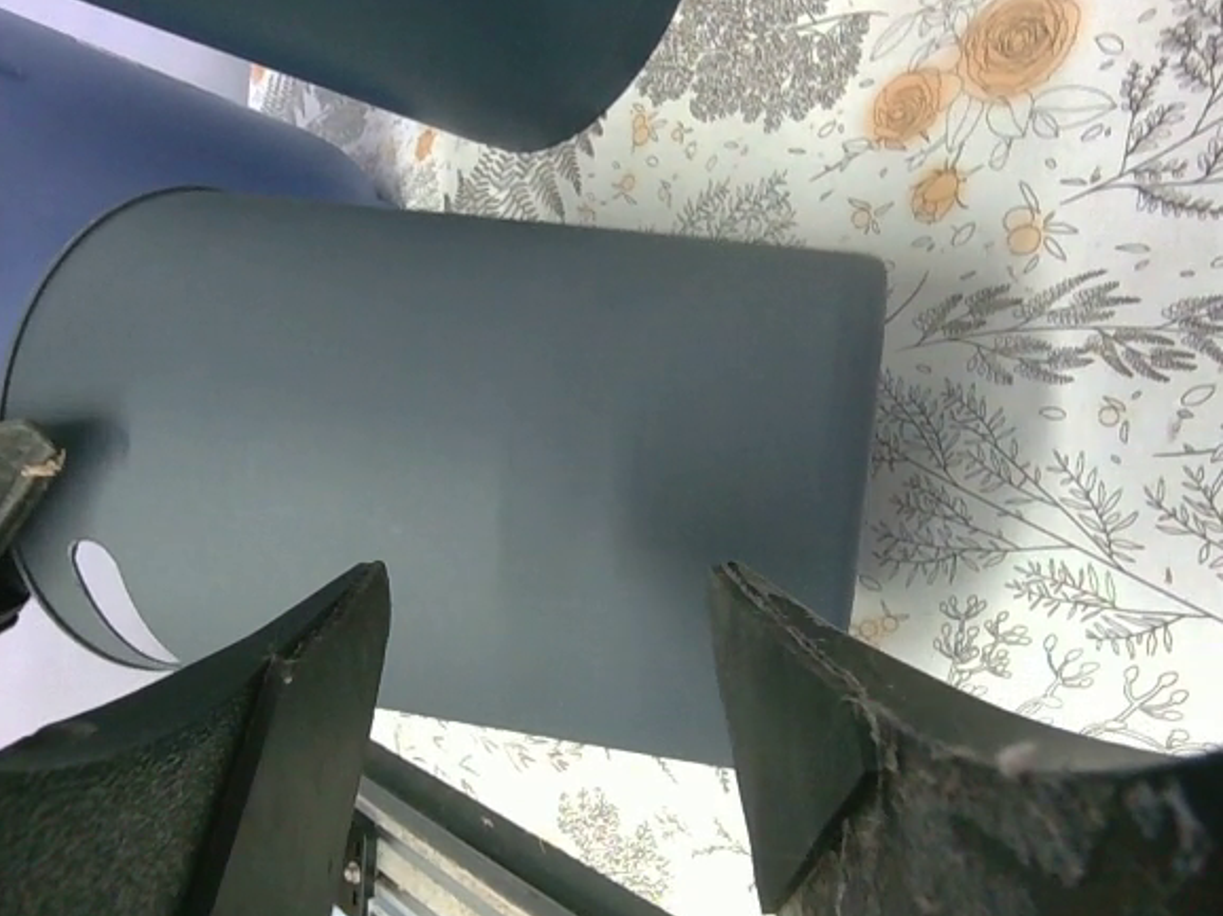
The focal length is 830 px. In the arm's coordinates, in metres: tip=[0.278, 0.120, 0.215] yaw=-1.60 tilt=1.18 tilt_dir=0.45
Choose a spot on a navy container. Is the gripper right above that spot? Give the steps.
Navy container: at (34, 130)
Where the gripper would land: (1001, 546)
Offset right in the picture ≈ -0.361 m
Offset up in the picture ≈ 0.209 m
Picture right, in the arm's axes = (cos(yaw), sin(yaw)) = (cos(-1.60), sin(-1.60)) = (-0.029, -1.000)
Picture up, in the arm's axes = (-sin(yaw), cos(yaw)) = (1.000, -0.029)
Move = offset right × picture right + offset up × picture up = -0.361 × (-0.029, -1.000) + 0.209 × (1.000, -0.029) = (0.219, 0.355) m
Goal = tip + move = (0.278, 0.120) + (0.219, 0.355) = (0.497, 0.475) m
Distance to move = √(0.219² + 0.355²) = 0.417 m
Lined up (within 0.02 m)? 0.417 ≥ 0.02, so no
